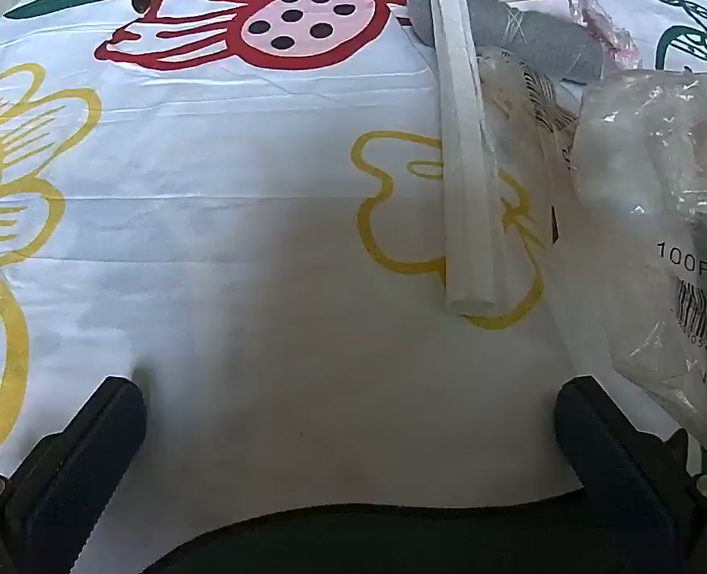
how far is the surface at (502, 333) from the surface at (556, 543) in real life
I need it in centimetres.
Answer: Around 5.5 cm
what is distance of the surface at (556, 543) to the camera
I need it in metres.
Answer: Around 0.095 m
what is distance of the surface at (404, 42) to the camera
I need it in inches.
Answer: Around 7.7 in
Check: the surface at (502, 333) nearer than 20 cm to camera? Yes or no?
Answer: Yes
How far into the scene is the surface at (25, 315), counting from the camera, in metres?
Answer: Around 0.124 m
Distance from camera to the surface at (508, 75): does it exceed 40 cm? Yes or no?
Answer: No
